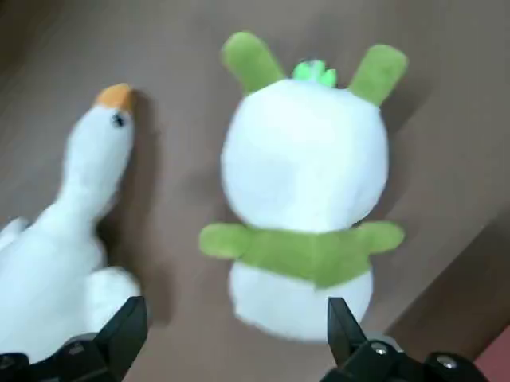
(1) In the wrist cam view, is the white goose doll at (68,223) up or down from where the gripper points, and by how much? Measure in cm.
Solution: Up: 2.0 centimetres
(2) What forward distance along the gripper's axis separates the fingertips from the white goose doll at (68,223)? Measure in cm.
Solution: 8.8 centimetres
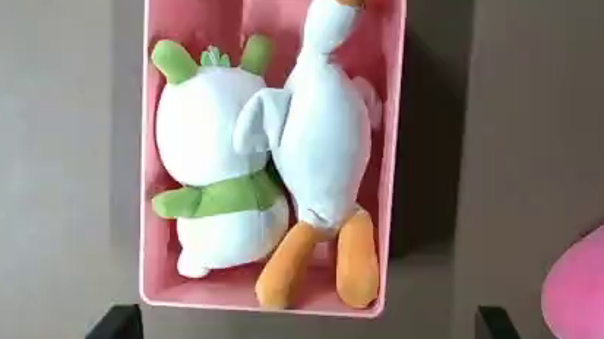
(3) What forward distance along the gripper's axis separates the fingertips from the green scarf at (223,196)? Measure in cm.
Solution: 37.8 centimetres
